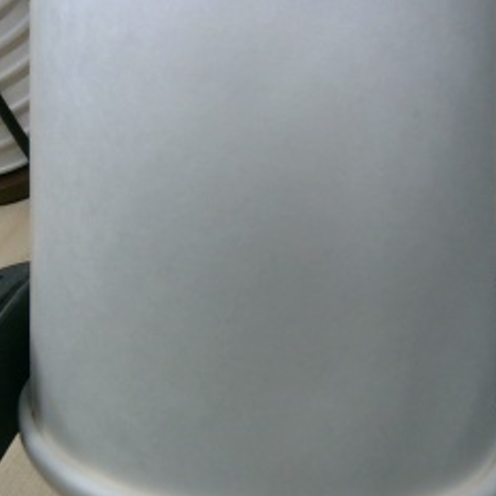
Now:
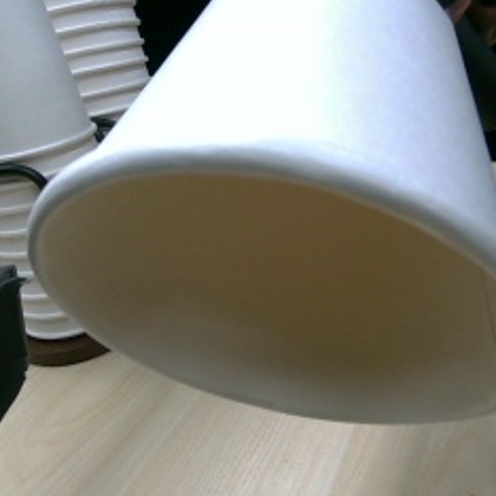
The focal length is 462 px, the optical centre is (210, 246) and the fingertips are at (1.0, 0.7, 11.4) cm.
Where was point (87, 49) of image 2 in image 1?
out of view
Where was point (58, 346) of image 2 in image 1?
out of view
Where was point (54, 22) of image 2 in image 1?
out of view
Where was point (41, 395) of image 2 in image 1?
out of view
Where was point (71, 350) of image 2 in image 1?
[7, 188]
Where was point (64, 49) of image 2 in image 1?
out of view
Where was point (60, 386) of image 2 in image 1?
[3, 229]
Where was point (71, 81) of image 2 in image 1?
out of view
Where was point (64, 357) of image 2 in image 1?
[2, 195]
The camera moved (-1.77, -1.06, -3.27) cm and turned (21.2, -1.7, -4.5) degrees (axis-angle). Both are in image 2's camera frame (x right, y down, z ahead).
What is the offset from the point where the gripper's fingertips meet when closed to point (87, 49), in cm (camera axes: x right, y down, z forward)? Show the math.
In image 1: out of view, so can't triangulate
Estimated depth ≈ 29.2 cm
Right of the camera = (x − centre x) × depth / focal length = (87 − 210) × 29.2 / 462 = -7.8 cm
Down from the camera = (y − centre y) × depth / focal length = (49 − 246) × 29.2 / 462 = -12.5 cm
Offset = (right, down, depth) − fingertips = (-7.8, -12.5, 29.2) − (1.0, 0.7, 11.4) = (-8.8, -13.2, 17.8) cm
Would closing now pinch that exact spot? no
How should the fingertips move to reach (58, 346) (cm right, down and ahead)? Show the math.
In image 1: out of view, so can't triangulate
Estimated depth ≈ 28.8 cm
Right of the camera = (x − centre x) × depth / focal length = (58 − 210) × 28.8 / 462 = -9.5 cm
Down from the camera = (y − centre y) × depth / focal length = (346 − 246) × 28.8 / 462 = 6.2 cm
Offset = (right, down, depth) − fingertips = (-9.5, 6.2, 28.8) − (1.0, 0.7, 11.4) = (-10.5, 5.5, 17.4) cm
Would closing now pinch that exact spot? no
